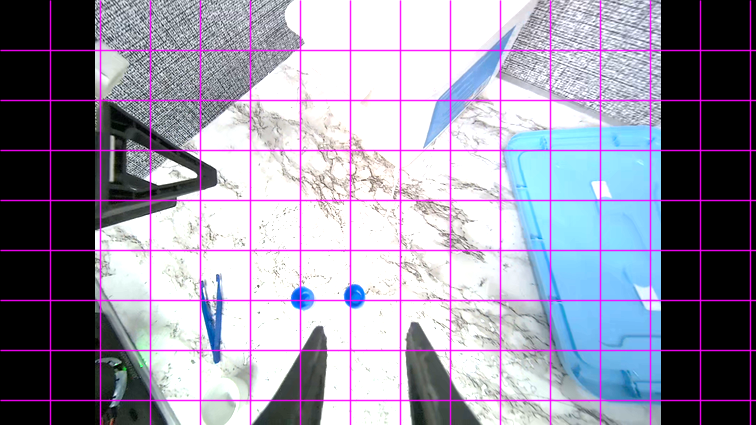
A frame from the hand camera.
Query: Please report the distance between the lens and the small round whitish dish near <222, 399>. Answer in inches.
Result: 10.6 inches.
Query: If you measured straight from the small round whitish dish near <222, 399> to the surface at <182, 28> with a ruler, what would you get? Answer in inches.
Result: 22.2 inches.
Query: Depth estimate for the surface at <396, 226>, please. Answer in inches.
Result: 14.3 inches.
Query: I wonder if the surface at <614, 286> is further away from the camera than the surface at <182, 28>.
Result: No.
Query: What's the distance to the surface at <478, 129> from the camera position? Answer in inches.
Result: 16.7 inches.
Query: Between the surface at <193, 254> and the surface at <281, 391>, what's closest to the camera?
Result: The surface at <281, 391>.
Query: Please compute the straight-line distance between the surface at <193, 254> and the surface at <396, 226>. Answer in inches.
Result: 12.6 inches.
